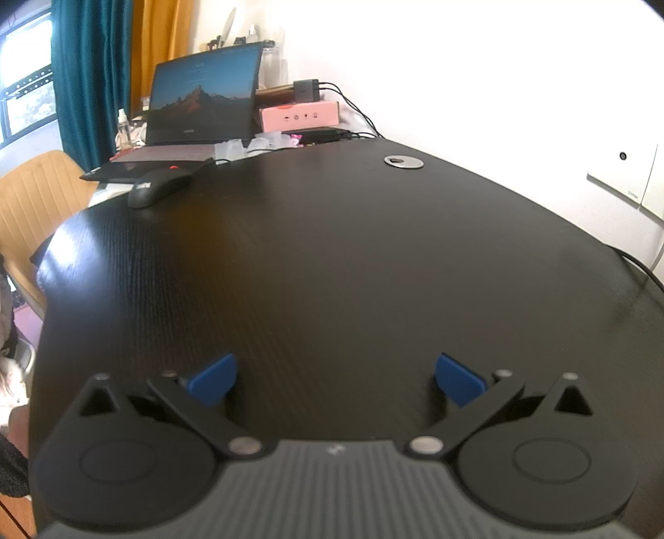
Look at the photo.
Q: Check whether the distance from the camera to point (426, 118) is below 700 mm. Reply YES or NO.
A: YES
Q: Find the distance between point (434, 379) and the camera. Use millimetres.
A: about 156 mm
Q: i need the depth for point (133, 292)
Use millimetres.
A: about 203 mm
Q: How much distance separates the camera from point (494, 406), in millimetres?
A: about 65 mm
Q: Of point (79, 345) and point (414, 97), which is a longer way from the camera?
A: point (414, 97)
